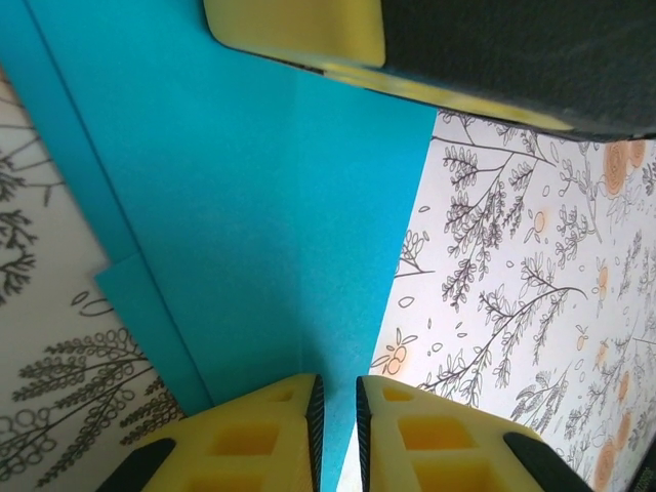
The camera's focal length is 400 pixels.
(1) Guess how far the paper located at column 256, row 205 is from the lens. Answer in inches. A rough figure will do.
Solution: 3 in.
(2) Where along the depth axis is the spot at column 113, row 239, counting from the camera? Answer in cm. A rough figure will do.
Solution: 7 cm.
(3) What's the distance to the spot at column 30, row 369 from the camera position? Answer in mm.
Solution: 60 mm.
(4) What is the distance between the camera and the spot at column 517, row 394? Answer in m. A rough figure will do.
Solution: 0.17 m.
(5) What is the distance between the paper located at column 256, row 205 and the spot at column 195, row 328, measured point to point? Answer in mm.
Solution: 27 mm.
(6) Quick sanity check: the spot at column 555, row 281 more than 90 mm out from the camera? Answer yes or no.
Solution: Yes.
